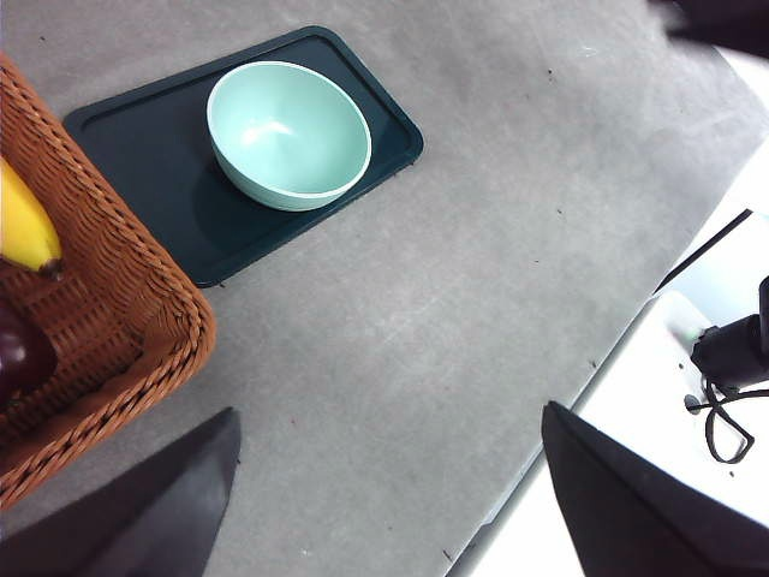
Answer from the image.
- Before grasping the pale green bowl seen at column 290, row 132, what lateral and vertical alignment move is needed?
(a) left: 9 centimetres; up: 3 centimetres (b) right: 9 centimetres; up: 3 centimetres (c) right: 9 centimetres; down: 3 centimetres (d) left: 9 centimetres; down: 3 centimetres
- a
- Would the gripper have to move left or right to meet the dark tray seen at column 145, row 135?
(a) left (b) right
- a
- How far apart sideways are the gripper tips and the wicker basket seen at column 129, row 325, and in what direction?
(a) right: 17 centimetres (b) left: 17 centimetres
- b
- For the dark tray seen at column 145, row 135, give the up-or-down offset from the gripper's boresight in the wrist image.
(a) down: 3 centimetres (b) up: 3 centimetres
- b
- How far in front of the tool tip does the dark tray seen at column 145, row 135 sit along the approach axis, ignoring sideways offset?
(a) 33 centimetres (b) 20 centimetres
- a
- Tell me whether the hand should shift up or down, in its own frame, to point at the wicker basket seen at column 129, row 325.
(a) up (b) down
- b
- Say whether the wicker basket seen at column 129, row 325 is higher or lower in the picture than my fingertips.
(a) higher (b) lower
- a
